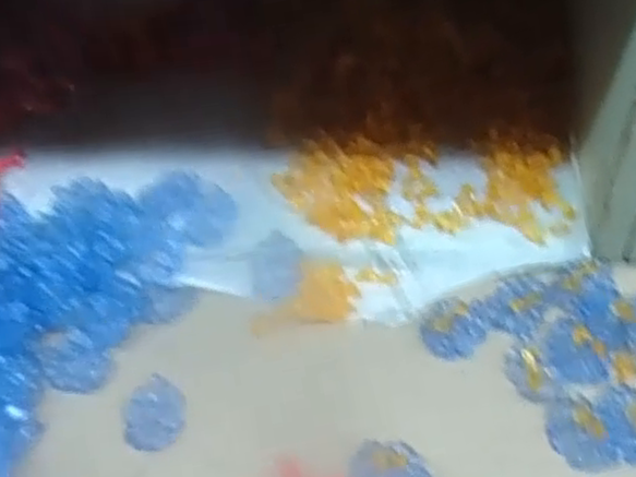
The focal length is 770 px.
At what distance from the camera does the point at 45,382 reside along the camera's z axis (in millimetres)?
419

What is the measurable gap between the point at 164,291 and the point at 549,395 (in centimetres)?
22.1

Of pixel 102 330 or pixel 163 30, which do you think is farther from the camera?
pixel 163 30

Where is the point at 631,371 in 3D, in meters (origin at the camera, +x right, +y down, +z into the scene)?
(0.162, 0.069, 0.394)

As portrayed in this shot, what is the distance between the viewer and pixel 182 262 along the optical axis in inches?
17.85

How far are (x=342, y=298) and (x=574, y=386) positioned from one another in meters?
0.132

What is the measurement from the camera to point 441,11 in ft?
1.604

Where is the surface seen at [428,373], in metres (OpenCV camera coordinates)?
(0.059, 0.073, 0.414)

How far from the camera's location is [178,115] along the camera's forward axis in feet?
1.693

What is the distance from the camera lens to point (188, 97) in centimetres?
51.6

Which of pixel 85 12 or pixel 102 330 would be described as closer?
pixel 102 330

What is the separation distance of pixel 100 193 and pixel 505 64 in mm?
260

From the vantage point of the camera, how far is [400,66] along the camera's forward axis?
479 mm

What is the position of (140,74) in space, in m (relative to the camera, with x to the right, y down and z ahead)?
(-0.118, -0.109, 0.514)

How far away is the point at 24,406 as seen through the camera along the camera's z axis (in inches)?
16.18

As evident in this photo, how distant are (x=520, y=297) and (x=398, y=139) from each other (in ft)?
0.396

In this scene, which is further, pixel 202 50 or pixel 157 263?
pixel 202 50

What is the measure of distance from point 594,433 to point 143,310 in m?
0.249

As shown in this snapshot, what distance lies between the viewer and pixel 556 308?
41.8cm

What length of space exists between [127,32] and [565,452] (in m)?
0.370

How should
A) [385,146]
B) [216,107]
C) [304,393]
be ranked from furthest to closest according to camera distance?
[216,107]
[385,146]
[304,393]

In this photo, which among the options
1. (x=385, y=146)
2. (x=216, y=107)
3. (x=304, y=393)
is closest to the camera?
(x=304, y=393)

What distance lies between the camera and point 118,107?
1.684ft
